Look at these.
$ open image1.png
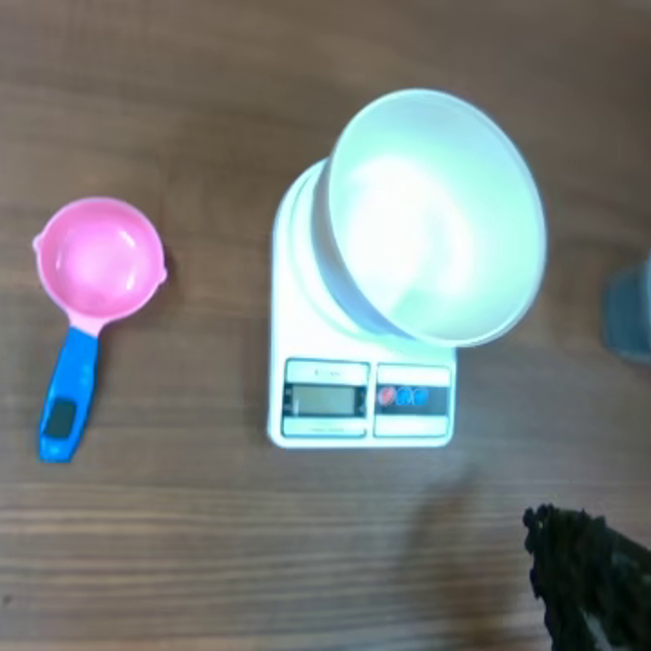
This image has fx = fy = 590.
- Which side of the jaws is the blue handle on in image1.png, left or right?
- left
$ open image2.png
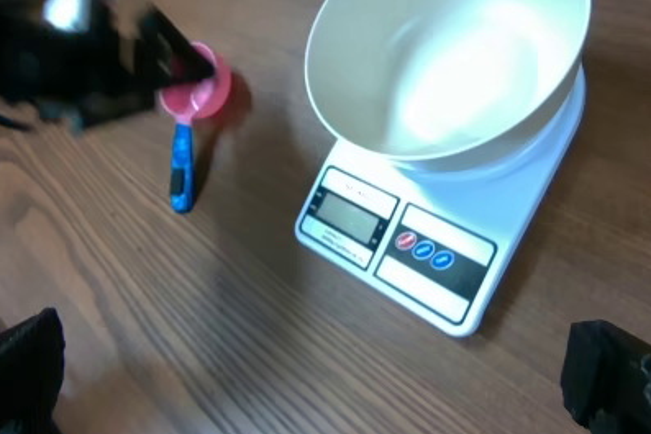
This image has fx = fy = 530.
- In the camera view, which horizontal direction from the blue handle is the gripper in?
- right
